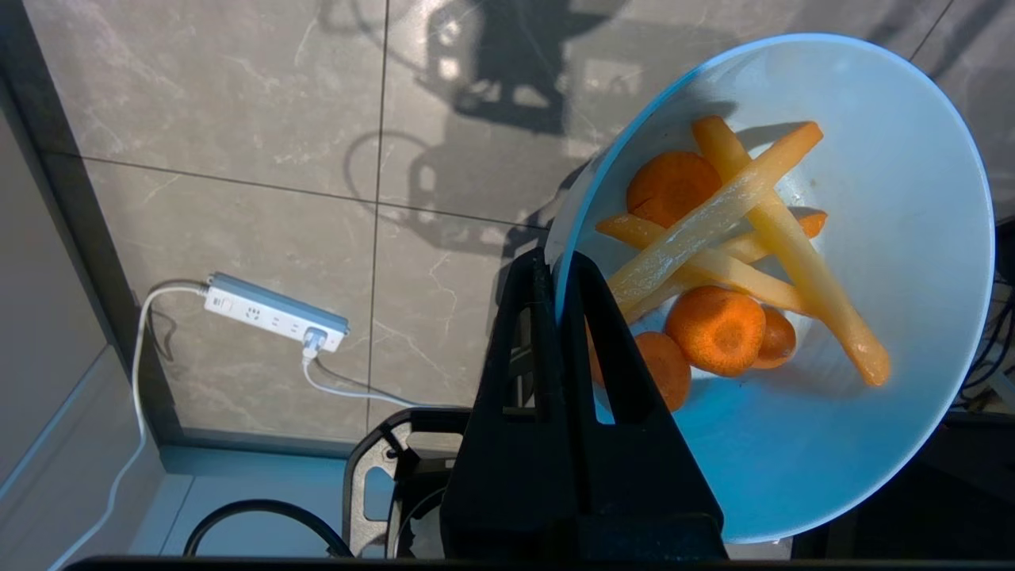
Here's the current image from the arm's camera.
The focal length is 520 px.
Is the scraps at 718,329's width under 5.1 centimeters?
Answer: yes
How far do you reckon the dish at 897,143 is from the white power strip at 273,313? [cm]
Answer: approximately 80.7 centimeters
Estimate the distance from the camera to the scraps at 718,329. [cm]
Answer: approximately 15.6 centimeters
